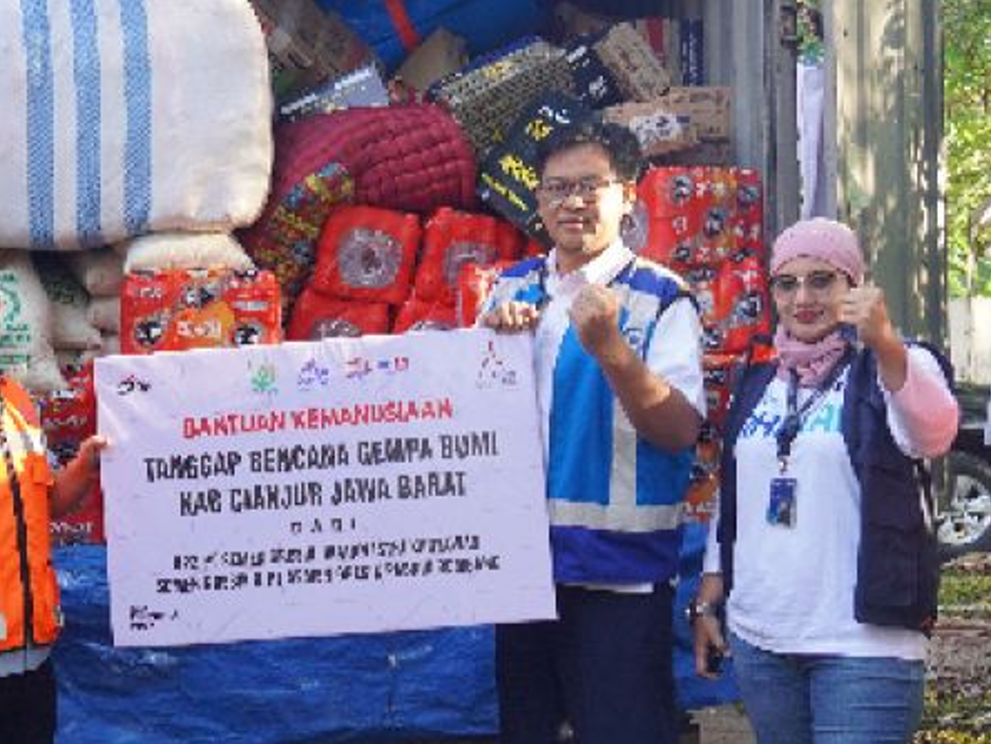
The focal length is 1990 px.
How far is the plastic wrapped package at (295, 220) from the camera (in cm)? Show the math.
Edges: (336, 160), (268, 274)
Actual size ≈ 34.0 cm
Size in pixels = √((336 − 268)² + (274 − 160)²) = 133 px
Distance = focal length × actual size ÷ size in pixels = 1990 × 34.0 ÷ 133 = 508.7 cm
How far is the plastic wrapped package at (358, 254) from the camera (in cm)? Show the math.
Edges: (317, 245), (417, 263)
Actual size ≈ 26.1 cm
Size in pixels = √((417 − 317)² + (263 − 245)²) = 102 px
Distance = focal length × actual size ÷ size in pixels = 1990 × 26.1 ÷ 102 = 509.2 cm
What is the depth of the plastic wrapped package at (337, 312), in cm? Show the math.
Edges: (289, 314), (396, 314)
Actual size ≈ 27.6 cm
Size in pixels = 396 − 289 = 107 px
Distance = focal length × actual size ÷ size in pixels = 1990 × 27.6 ÷ 107 = 513.3 cm
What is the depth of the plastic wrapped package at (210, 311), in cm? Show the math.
Edges: (119, 313), (282, 307)
Actual size ≈ 38.9 cm
Size in pixels = √((282 − 119)² + (313 − 307)²) = 163 px
Distance = focal length × actual size ÷ size in pixels = 1990 × 38.9 ÷ 163 = 474.9 cm
